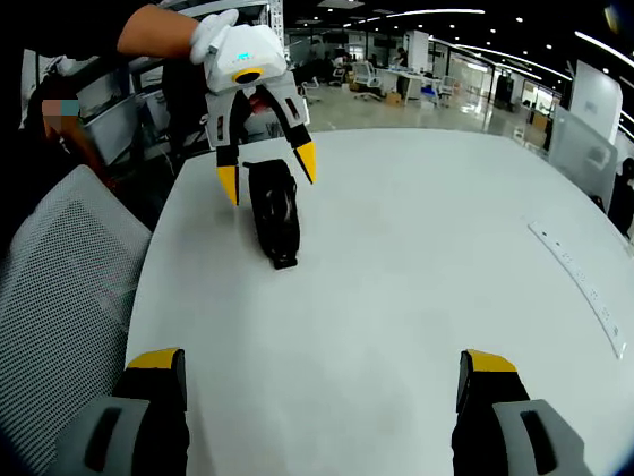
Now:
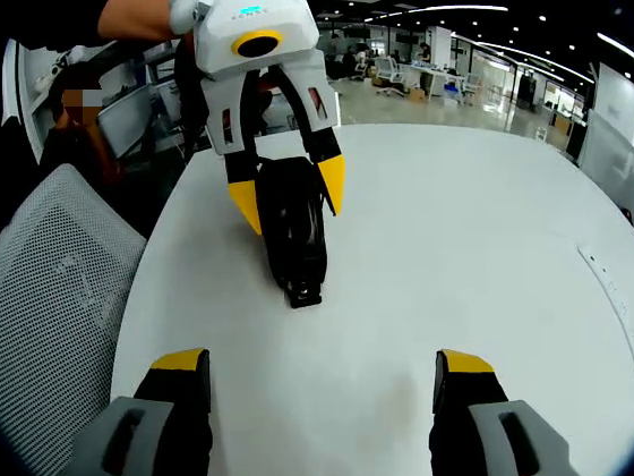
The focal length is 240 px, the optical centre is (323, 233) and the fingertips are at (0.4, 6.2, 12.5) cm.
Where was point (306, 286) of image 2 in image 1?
[285, 253]
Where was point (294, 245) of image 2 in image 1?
[275, 221]
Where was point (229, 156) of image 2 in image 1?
[219, 149]
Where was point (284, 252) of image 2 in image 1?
[268, 226]
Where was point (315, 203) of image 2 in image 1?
[290, 192]
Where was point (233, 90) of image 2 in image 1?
[227, 102]
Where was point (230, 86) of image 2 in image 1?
[225, 99]
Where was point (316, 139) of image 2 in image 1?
[293, 133]
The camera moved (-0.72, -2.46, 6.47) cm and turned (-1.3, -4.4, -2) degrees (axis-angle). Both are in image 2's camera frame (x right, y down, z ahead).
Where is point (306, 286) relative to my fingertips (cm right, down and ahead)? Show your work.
Same point in image 1: (285, 253)
Lens distortion: small
Corrected for the turn = (285, 253) rotated by (1.3, 4.4, 2) degrees = (303, 246)
Shift in y = 246 - 286 = -40 px
Pixels from centre = 246 - 233 = 13 px
Depth = (focal length * move down - pixels from centre * move ahead) / shift = (240 * (-2.46) - 13 * 6.47) / (-40) = (-590.4 - 84.11) / (-40) = -674.51 / (-40) = 16.9 cm
Right of the camera = (x - centre x) * depth / focal length = (306 - 323) * 16.9 / 240 = -1.2 cm
Down from the camera = (y - centre y) * depth / focal length = (286 - 233) * 16.9 / 240 = 3.7 cm
From the fingertips = (right, down, depth) - fingertips = (-1.2, 3.7, 16.9) - (0.4, 6.2, 12.5) = (-1.6, -2.5, 4.4) cm
Between the fingers? no
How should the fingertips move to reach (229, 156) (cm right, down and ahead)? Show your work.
Same point in image 1: (219, 149)
Lens distortion: too large to triangulate
Depth: about 15.6 cm
Right of the camera: about -6.7 cm
Down from the camera: about -5.5 cm
From the fingertips = (right, down, depth) - fingertips = (-6.7, -5.5, 15.6) - (0.4, 6.2, 12.5) = (-7.1, -11.7, 3.1) cm
Between the fingers? no
